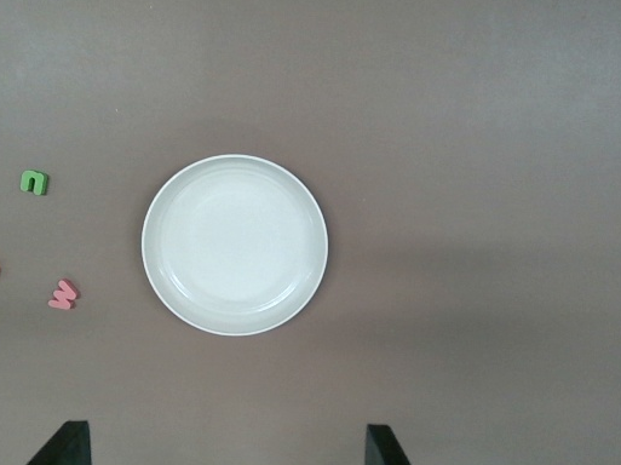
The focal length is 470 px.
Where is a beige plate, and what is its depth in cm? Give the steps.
Pixel: (235, 244)
Edges: (141, 245), (328, 245)
Size in pixels = 328 - 141 = 187 px
Physical size ≈ 20.0 cm
Depth = focal length · physical size / size in pixels = 470 · 20.0 / 187 = 50.3 cm
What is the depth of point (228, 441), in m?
0.59
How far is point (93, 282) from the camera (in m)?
0.54
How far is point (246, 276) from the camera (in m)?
0.53
